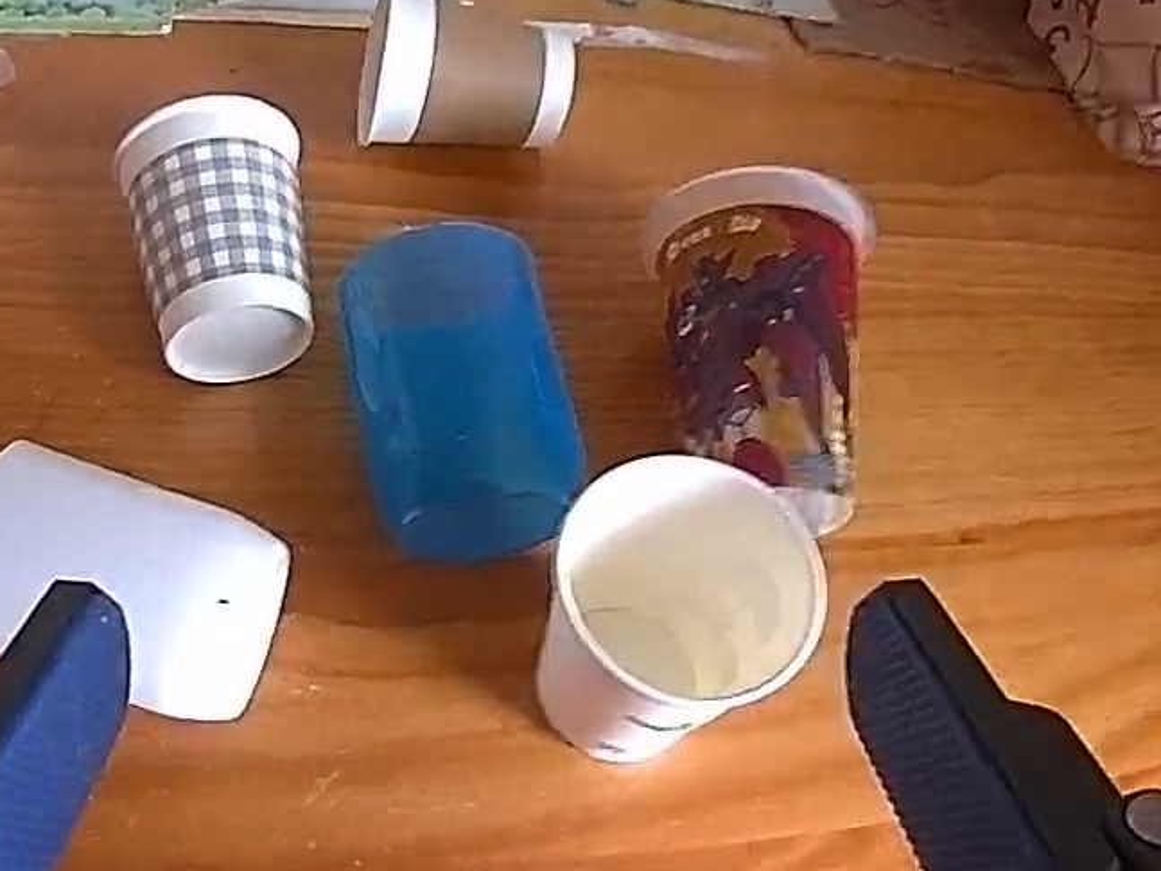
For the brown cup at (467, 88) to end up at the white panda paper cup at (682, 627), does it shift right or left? Right.
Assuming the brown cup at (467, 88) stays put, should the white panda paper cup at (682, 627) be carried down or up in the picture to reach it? Up.
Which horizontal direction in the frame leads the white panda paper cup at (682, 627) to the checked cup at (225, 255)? Left.
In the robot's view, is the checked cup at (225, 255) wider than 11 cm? No.
